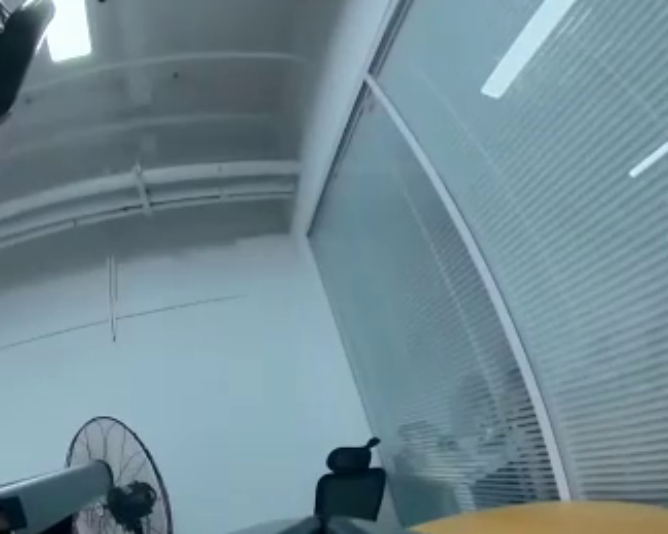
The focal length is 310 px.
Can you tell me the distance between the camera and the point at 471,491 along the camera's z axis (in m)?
0.865

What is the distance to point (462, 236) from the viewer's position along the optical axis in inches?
35.64

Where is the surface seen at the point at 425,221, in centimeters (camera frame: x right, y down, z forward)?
(31.5, -16.5, 109.4)

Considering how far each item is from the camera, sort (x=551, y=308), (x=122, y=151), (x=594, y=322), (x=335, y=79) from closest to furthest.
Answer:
1. (x=594, y=322)
2. (x=551, y=308)
3. (x=335, y=79)
4. (x=122, y=151)

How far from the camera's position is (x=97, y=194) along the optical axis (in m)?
1.697

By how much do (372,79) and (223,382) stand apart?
1.688 meters

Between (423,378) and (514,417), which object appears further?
(423,378)

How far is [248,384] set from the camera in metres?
1.683

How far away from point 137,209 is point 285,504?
1991 millimetres

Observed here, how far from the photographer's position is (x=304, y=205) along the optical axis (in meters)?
2.121

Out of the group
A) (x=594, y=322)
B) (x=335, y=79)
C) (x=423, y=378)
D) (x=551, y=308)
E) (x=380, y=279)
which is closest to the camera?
(x=594, y=322)

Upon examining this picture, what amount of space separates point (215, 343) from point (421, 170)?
4.829ft

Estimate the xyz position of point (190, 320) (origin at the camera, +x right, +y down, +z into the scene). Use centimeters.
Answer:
(-90.6, 30.3, 185.3)

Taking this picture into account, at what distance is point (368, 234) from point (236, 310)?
1021mm

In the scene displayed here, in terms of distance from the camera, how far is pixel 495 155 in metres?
0.806

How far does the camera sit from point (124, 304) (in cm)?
182.8

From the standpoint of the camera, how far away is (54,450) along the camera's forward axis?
121.3 cm

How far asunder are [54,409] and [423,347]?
6.842 ft

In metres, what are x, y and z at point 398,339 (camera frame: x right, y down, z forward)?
(0.276, 0.295, 1.270)

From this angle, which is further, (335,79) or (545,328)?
(335,79)

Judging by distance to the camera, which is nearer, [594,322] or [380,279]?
[594,322]

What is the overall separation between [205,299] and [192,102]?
1505 millimetres

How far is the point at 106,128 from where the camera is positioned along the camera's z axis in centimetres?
196.9
